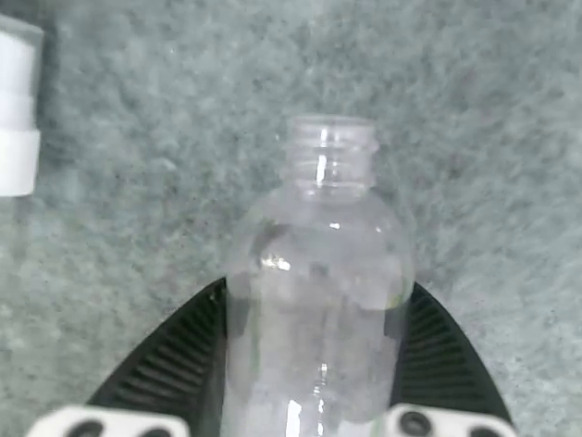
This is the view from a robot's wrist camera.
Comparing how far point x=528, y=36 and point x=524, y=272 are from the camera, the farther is point x=524, y=272.
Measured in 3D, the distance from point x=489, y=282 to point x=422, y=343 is 5.9 centimeters.
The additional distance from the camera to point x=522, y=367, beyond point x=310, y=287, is 4.4 centimeters.
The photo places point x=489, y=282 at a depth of 14.4 centimeters.
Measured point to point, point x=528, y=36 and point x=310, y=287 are 9.5 centimeters apart.
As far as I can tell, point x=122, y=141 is 12.0 centimeters from the camera.
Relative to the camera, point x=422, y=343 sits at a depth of 10.0 centimeters.
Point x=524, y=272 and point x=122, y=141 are 13.7 centimeters apart.
